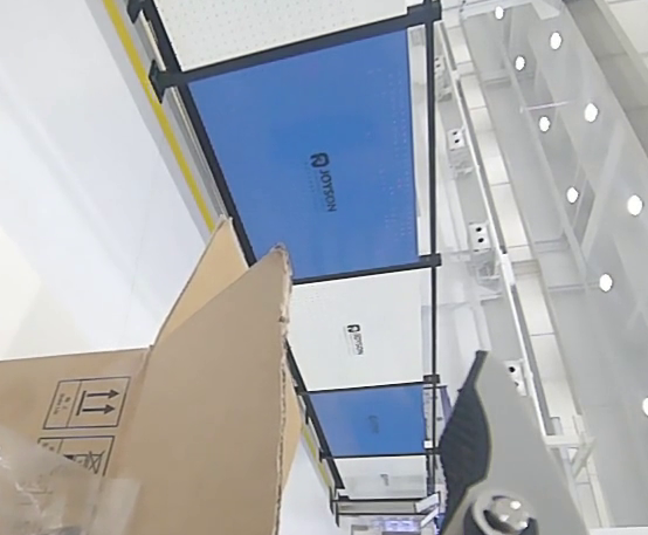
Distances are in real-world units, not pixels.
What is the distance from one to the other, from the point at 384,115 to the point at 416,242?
871 millimetres

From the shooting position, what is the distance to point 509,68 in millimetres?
10935

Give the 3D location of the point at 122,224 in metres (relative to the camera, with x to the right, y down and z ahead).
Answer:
(-0.714, -0.165, 1.943)

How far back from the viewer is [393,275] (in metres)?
3.51

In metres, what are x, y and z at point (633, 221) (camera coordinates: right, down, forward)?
(4.395, -0.625, 9.124)

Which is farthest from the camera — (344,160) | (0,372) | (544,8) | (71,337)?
(544,8)

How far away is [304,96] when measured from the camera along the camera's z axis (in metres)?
2.56

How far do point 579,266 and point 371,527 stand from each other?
209.29 inches

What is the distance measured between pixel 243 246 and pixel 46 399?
298.1cm

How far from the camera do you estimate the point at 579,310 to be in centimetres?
947.0

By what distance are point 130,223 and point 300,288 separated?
5.568 ft

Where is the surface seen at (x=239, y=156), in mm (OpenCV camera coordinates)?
(-410, -544, 2774)

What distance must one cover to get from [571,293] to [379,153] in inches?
302.32

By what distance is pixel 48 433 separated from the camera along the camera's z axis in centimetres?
27.3

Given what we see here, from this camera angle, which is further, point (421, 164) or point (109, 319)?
point (421, 164)

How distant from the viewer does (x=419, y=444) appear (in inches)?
210.06

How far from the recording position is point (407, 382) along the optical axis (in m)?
4.46

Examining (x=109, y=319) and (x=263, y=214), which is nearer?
(x=109, y=319)

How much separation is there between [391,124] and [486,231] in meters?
6.82

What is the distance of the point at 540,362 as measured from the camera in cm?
928.4

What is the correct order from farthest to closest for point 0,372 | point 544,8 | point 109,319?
point 544,8 > point 109,319 > point 0,372

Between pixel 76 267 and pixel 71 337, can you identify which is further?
pixel 76 267

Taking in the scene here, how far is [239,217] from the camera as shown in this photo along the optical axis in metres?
3.08
